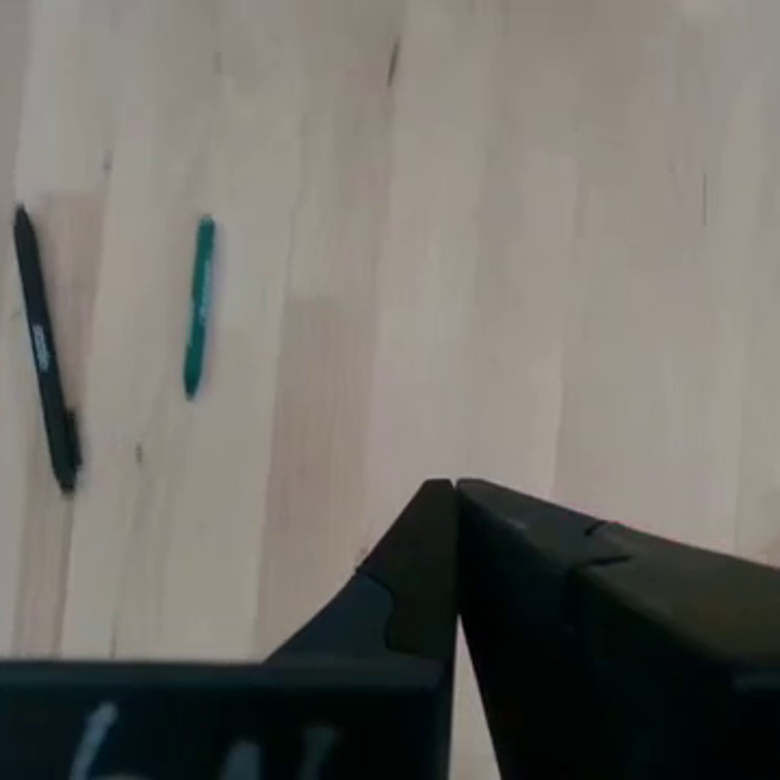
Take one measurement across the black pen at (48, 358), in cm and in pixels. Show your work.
Physical size: about 14.5 cm
Edges: (20, 204), (72, 490)
Size in the image = sqrt((72 - 20)^2 + (490 - 204)^2) = 291 px
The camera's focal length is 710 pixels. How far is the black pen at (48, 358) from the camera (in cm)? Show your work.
Depth = focal length * physical size / size in the image = 710 * 14.5 / 291 = 35.4 cm
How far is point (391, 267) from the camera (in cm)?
35.6
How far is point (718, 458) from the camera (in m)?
0.357
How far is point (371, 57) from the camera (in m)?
0.359
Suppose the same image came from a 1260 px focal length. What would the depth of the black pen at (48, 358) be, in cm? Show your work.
Depth = focal length * physical size / size in the image = 1260 * 14.5 / 291 = 62.8 cm
